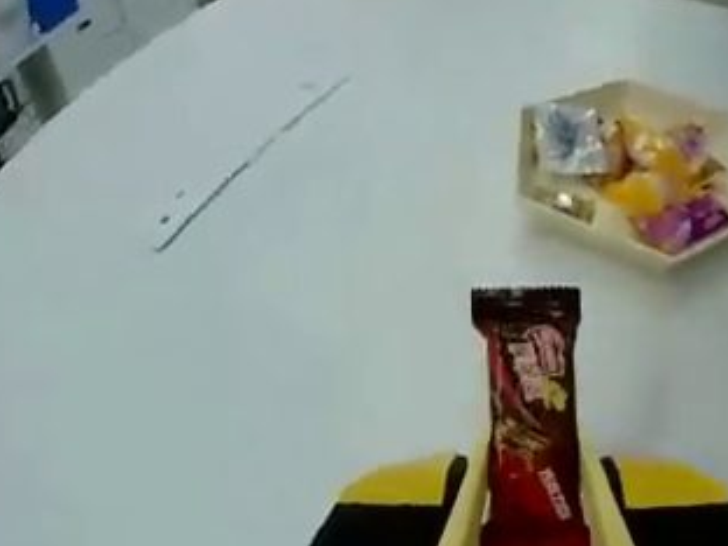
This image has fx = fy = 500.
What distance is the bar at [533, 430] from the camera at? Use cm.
12.9
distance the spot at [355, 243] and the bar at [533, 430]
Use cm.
25.8
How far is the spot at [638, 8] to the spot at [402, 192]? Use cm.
50.5
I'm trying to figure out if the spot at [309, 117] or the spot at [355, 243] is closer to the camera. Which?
spot at [355, 243]
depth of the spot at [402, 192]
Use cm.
39.8
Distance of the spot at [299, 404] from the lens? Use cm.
29.9
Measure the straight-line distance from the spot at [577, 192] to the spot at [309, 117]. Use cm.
29.9
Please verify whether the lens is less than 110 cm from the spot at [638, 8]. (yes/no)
Yes
